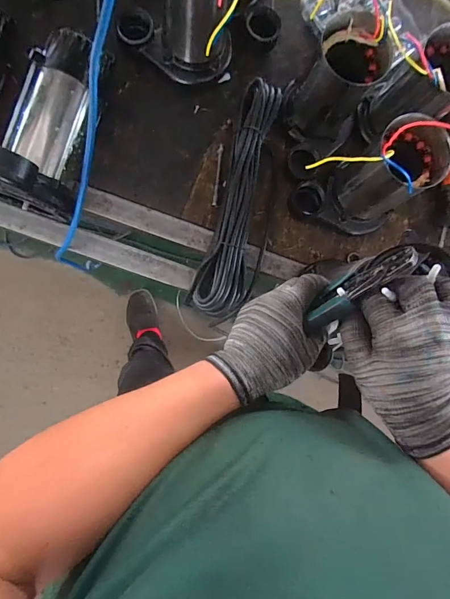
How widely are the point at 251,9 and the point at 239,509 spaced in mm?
678

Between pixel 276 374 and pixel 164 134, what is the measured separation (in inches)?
16.67

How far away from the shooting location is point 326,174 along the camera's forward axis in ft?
1.92

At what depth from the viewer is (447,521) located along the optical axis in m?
0.27

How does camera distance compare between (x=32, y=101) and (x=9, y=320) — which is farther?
(x=9, y=320)

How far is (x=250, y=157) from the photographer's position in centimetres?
54.7

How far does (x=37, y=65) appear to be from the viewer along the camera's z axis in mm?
479

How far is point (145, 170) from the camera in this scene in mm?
579

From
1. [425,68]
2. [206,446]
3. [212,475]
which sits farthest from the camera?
[425,68]

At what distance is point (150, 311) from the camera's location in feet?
4.35

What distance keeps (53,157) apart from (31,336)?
3.097 ft

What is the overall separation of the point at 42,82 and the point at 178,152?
20.0 cm

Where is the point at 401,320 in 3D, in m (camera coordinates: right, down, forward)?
(0.151, 0.018, 0.319)

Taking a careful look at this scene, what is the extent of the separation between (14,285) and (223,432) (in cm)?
119.6

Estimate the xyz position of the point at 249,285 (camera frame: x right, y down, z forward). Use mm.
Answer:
(37, -22, 563)

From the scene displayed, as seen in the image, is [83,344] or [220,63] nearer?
[220,63]

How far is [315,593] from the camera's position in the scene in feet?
0.65

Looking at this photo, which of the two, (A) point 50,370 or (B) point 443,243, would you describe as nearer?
(B) point 443,243

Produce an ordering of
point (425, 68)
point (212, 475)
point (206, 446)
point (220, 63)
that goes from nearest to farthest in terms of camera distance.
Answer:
point (212, 475) → point (206, 446) → point (425, 68) → point (220, 63)

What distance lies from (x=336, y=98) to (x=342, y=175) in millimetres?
111

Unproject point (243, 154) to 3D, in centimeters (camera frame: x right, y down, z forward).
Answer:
(2.7, -21.2, 54.6)

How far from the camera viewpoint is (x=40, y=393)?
1286 millimetres

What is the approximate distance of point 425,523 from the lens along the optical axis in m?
0.26
